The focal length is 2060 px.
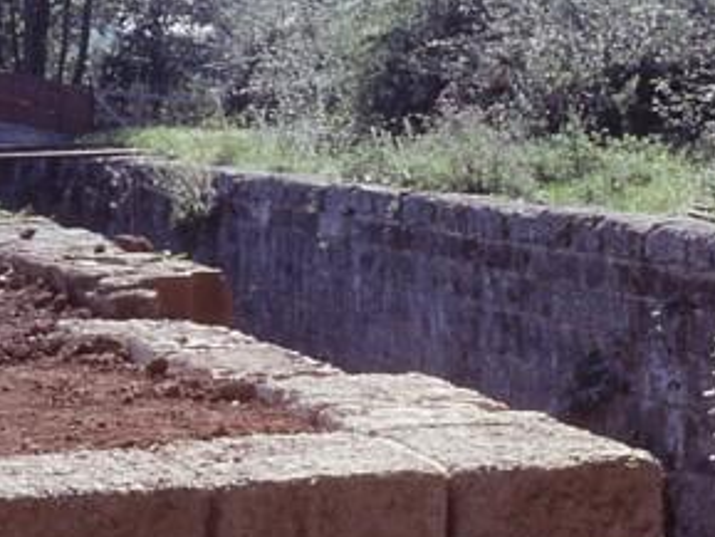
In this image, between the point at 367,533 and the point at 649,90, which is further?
the point at 649,90

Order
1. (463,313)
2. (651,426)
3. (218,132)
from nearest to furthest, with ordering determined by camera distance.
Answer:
(651,426)
(463,313)
(218,132)

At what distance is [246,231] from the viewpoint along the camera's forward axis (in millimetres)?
16513

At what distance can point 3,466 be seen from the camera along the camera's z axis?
11.7 feet

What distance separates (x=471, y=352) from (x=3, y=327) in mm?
5434

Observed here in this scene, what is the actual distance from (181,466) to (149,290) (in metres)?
3.87

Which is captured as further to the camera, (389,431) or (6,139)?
(6,139)

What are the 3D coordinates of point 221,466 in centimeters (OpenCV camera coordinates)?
(-24, 35, 360)

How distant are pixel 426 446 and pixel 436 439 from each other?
0.28 ft

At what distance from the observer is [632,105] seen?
1560cm

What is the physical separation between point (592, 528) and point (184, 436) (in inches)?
37.9

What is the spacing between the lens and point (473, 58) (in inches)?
718

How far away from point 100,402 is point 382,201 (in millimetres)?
8765

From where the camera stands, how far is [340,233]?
47.6ft

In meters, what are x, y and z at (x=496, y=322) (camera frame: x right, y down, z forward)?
(0.80, 0.31, 11.88)

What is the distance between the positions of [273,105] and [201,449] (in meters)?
21.2

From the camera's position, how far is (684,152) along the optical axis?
45.4ft

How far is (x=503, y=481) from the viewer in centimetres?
365

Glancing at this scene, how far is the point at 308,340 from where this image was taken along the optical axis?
49.7ft

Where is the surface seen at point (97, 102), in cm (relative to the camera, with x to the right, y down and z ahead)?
(-371, -237, 2949)

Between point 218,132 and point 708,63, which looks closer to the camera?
point 708,63

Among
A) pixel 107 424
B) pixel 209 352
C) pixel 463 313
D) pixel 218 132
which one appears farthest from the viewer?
pixel 218 132

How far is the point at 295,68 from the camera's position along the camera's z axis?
2310 cm
